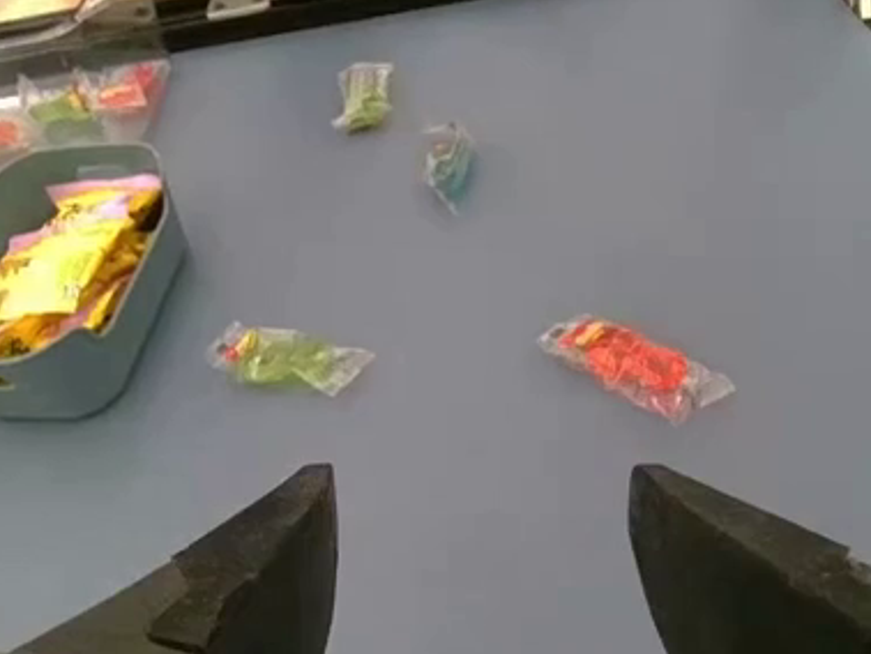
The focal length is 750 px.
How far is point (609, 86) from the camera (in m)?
0.464
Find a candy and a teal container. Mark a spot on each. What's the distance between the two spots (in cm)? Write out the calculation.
Candy: pixel (669, 385), depth ≈ 31.7 cm
Teal container: pixel (58, 383), depth ≈ 34.3 cm
Difference across the image ≈ 27.2 cm
Depth difference = 34.3 - 31.7 = 2.6 cm
Total distance = sqrt(difference across the image^2 + depth difference^2) = sqrt(27.2^2 + 2.6^2) = 27.3 cm
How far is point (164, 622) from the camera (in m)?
0.063
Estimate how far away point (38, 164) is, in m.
0.422
